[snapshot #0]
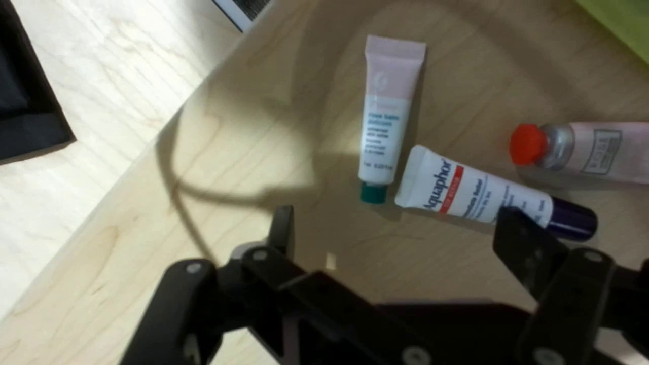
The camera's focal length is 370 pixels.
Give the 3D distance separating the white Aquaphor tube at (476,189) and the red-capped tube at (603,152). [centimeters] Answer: 5.2 centimeters.
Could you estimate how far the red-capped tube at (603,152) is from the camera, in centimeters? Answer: 15.2 centimeters.
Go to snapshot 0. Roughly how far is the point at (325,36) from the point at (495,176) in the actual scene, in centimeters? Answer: 9.8 centimeters.
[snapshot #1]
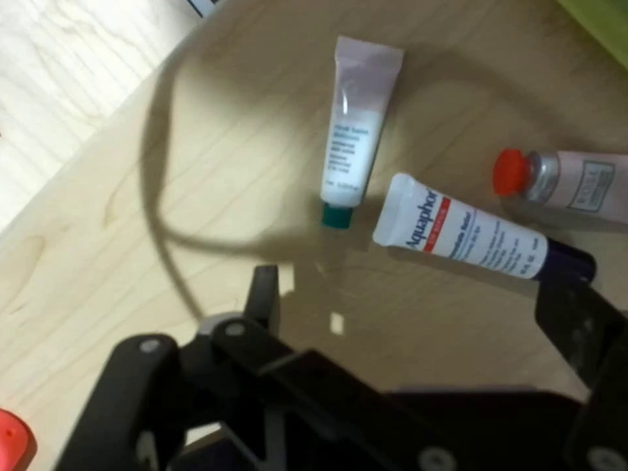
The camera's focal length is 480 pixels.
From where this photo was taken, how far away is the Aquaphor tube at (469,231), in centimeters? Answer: 17.9 centimeters.
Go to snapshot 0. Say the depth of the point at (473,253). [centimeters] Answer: 18.3 centimeters.
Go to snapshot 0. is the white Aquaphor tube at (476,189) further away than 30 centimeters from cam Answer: No.
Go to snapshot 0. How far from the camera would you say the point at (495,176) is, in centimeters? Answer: 17.0 centimeters.
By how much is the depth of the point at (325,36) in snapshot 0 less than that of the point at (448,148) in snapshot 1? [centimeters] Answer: 3.1 centimeters.
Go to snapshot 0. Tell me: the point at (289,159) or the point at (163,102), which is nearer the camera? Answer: The point at (289,159).
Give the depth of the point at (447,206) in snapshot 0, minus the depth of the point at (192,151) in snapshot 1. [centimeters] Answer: -3.1 centimeters.
